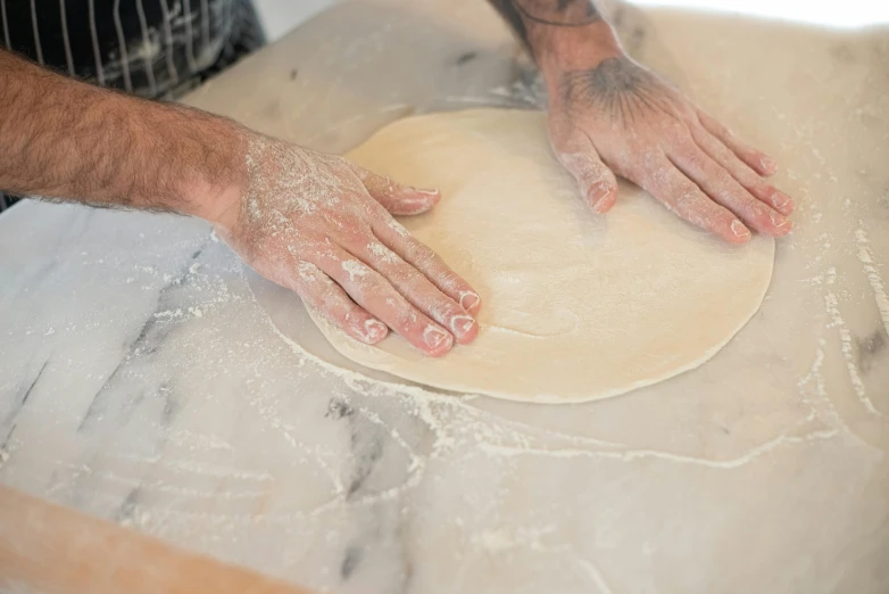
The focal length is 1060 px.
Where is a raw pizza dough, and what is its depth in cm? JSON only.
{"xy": [555, 266], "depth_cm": 74.0}
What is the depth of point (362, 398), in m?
0.69
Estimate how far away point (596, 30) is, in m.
0.88
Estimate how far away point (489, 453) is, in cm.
65.6
